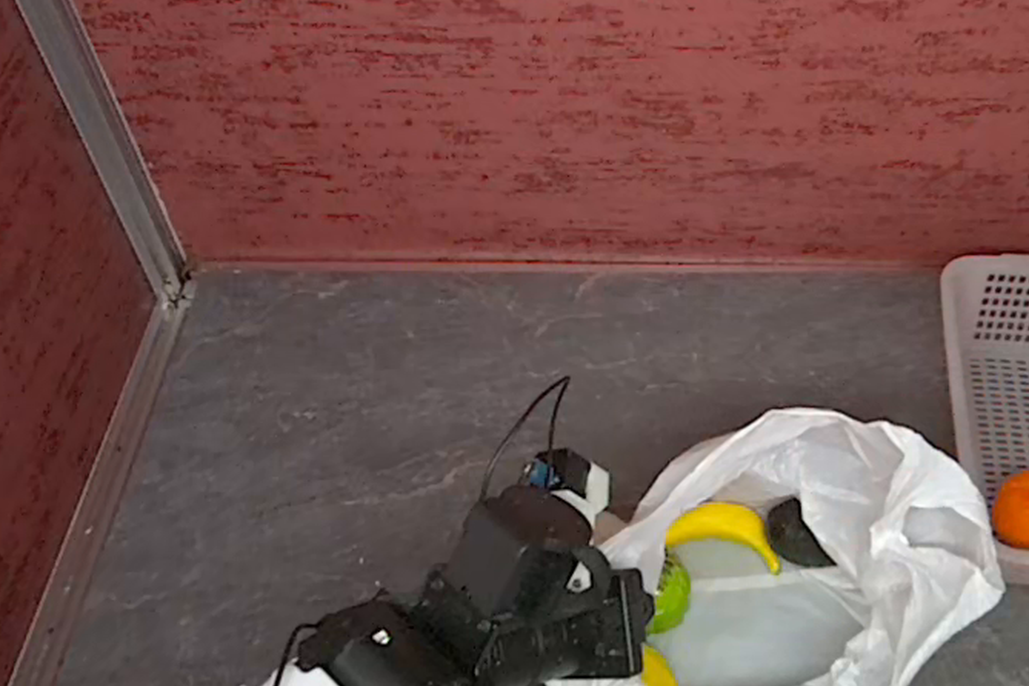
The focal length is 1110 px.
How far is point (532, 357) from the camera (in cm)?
116.4
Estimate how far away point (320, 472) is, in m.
1.056
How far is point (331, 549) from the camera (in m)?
1.012
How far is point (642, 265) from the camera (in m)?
1.264
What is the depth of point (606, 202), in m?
1.198
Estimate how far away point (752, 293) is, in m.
1.232
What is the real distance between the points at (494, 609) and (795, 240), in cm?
74.5
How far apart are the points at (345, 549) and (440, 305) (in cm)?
31.7
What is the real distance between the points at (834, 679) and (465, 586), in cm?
34.4
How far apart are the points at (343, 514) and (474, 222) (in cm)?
36.5
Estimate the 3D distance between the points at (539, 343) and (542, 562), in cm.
59.5
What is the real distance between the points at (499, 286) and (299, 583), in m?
0.397
